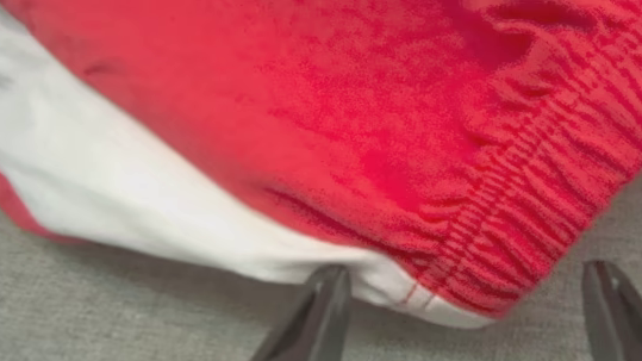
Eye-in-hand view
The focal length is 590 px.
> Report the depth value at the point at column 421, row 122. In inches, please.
Approximately 4.7 inches.
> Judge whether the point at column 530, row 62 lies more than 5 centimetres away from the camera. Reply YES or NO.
YES.
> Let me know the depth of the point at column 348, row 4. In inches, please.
Approximately 5.4 inches.
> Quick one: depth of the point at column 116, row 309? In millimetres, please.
Approximately 153 millimetres.
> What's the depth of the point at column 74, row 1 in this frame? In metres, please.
Approximately 0.162 metres.
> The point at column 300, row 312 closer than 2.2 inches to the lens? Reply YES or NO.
NO.
